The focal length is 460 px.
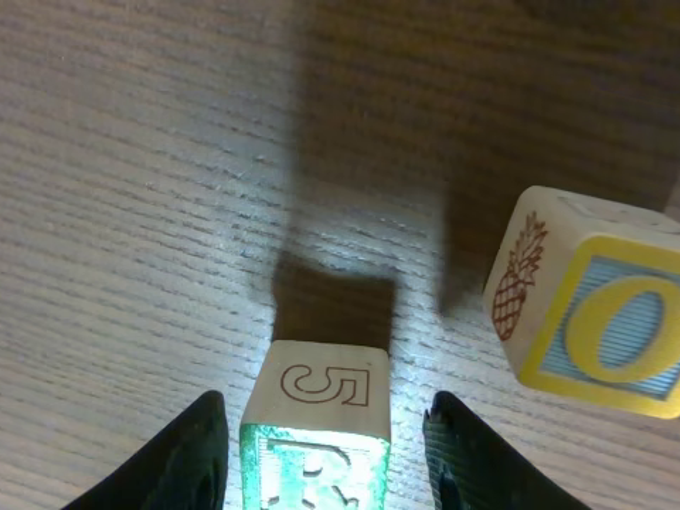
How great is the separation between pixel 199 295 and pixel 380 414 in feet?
0.17

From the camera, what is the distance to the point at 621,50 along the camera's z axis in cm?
8.7

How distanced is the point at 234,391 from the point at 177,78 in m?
0.08

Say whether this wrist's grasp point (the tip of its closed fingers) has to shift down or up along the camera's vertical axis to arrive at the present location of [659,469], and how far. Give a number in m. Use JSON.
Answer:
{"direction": "down", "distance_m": 0.023}

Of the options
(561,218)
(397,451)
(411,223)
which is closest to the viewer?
(561,218)

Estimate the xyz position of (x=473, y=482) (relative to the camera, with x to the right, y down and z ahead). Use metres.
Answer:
(0.020, 0.034, 0.069)

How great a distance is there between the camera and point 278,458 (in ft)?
0.29

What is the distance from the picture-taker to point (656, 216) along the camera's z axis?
9.2cm

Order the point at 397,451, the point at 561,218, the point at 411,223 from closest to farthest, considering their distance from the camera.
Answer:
1. the point at 561,218
2. the point at 411,223
3. the point at 397,451

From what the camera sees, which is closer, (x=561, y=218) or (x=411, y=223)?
(x=561, y=218)

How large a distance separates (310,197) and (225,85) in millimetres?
29

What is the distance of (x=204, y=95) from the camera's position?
0.10m

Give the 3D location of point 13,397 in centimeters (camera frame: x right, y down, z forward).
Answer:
(-9.7, 4.2, 13.2)

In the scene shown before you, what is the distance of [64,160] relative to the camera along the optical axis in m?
0.10

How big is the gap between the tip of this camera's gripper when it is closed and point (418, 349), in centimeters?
3.3

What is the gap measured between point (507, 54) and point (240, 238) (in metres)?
0.07

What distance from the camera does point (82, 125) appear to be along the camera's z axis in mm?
100

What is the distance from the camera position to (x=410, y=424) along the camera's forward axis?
0.407 ft

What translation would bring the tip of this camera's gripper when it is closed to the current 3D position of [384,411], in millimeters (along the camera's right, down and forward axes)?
(13, -3, -4)

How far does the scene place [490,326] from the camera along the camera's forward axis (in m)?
0.11

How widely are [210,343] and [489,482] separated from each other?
0.08m

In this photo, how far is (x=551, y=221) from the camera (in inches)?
3.19

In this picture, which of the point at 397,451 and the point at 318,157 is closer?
the point at 318,157

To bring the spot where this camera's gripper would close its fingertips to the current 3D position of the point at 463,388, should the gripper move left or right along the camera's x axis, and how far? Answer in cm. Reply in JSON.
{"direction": "right", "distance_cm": 3.6}

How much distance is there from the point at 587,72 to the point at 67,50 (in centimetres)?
10.5

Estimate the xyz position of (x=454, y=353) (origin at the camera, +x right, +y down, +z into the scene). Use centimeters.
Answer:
(2.8, 2.4, 11.5)
